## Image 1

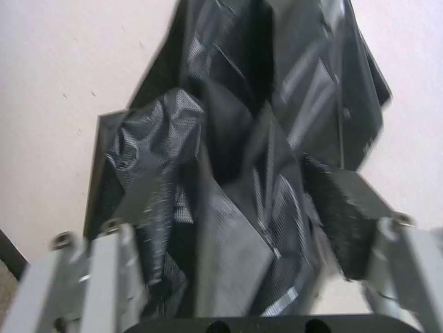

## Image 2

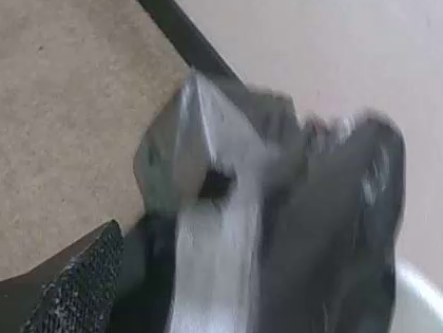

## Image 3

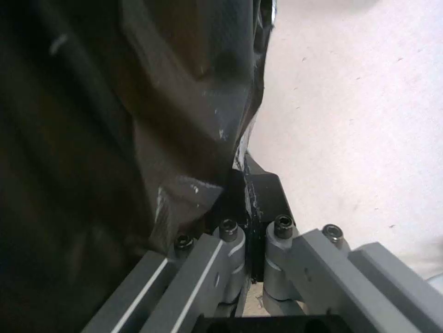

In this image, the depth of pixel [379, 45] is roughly 32.2 cm.
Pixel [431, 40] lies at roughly 28.5 cm from the camera.
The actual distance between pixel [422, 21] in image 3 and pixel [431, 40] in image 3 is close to 2.1 cm.
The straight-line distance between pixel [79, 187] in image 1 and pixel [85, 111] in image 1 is 12.3 cm.
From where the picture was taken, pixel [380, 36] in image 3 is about 31.8 cm away.
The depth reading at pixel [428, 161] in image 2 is 53.6 cm.
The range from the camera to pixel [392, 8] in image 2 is 53.5 cm.
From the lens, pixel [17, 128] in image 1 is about 48.3 cm away.
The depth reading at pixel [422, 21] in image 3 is 28.4 cm.
